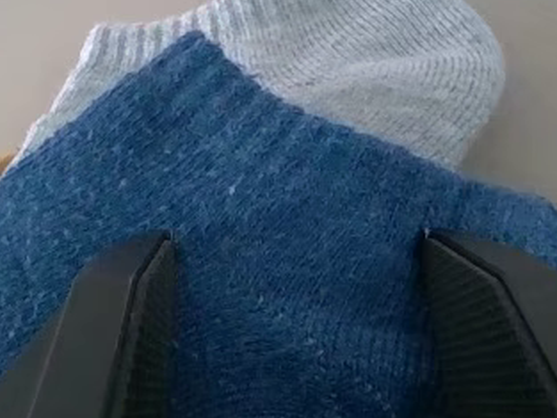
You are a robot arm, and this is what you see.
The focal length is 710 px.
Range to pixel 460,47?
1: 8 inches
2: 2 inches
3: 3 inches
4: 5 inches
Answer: 4: 5 inches
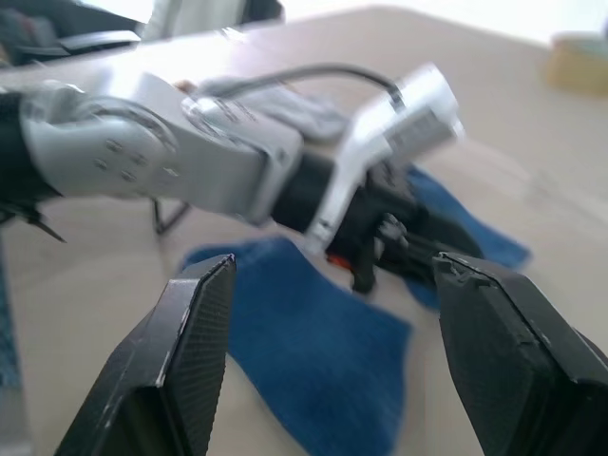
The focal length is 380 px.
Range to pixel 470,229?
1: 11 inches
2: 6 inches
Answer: 1: 11 inches
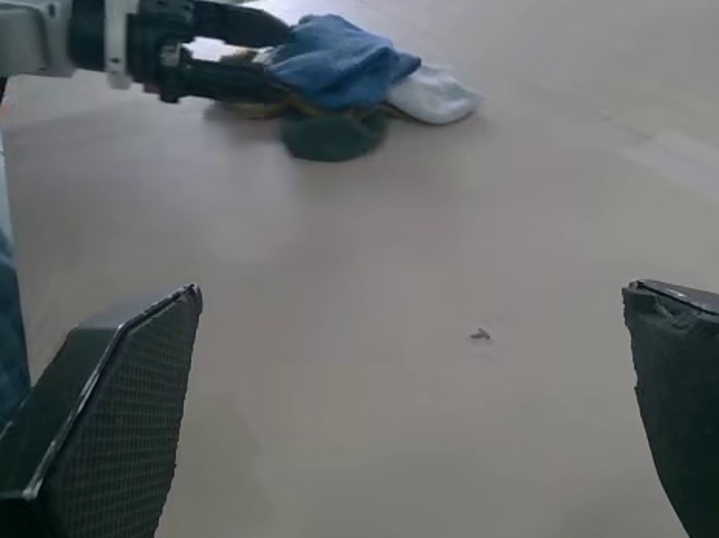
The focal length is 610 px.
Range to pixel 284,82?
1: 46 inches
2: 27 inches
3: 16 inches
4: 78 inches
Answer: 3: 16 inches
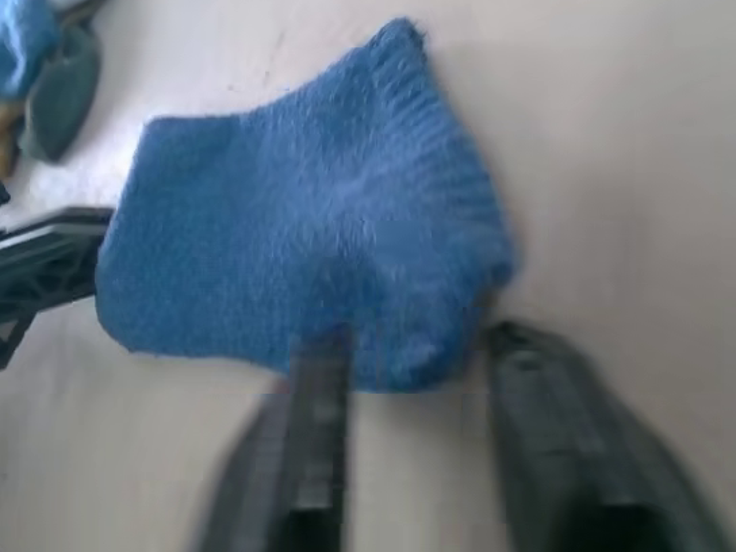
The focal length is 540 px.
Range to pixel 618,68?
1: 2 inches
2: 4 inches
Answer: 2: 4 inches
